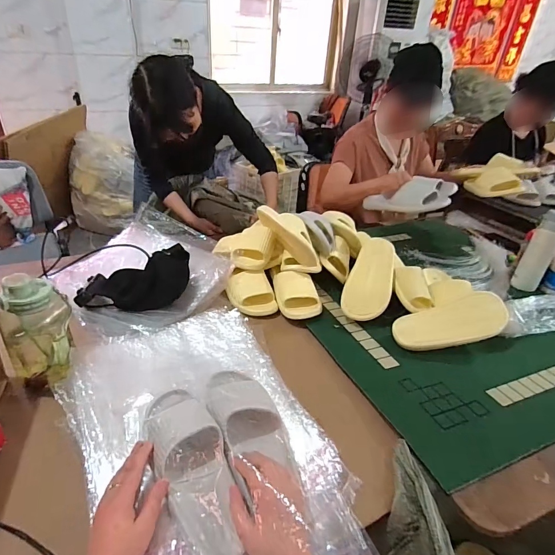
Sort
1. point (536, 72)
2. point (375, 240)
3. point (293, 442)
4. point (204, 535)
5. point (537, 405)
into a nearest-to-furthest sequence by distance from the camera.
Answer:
point (204, 535), point (293, 442), point (537, 405), point (375, 240), point (536, 72)

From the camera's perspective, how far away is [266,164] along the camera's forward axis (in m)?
1.381

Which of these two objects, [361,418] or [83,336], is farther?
[83,336]

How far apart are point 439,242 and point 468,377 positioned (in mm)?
724

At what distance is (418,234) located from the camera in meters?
1.420

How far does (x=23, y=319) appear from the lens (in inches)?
22.44

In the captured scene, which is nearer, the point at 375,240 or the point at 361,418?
the point at 361,418

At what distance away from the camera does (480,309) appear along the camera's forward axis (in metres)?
0.846

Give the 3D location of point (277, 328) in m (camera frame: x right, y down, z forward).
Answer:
(-0.002, 0.117, 0.831)

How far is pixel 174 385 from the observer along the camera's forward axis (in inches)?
24.45

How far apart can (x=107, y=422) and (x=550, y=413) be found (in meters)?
0.805

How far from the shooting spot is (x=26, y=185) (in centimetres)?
149.9

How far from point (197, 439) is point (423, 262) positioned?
0.993 meters

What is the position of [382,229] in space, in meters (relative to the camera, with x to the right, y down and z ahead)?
(0.428, -0.198, 1.521)

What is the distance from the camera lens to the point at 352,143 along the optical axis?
1.365m

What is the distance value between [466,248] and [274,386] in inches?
38.86

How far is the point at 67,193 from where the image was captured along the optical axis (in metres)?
2.472

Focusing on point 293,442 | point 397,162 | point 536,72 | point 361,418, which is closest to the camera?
point 293,442

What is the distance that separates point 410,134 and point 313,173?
0.506m

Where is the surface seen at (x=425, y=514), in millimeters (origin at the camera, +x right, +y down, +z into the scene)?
(206, 333, 515)

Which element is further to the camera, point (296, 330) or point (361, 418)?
point (296, 330)

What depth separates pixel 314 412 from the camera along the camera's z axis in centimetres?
68.4

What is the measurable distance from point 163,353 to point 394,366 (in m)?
0.474
